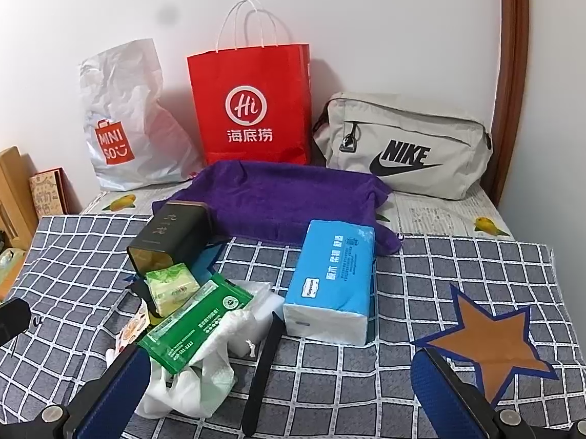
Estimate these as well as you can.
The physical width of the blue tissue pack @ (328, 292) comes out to 3.4 in.
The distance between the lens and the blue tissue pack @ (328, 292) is 12.7 in.
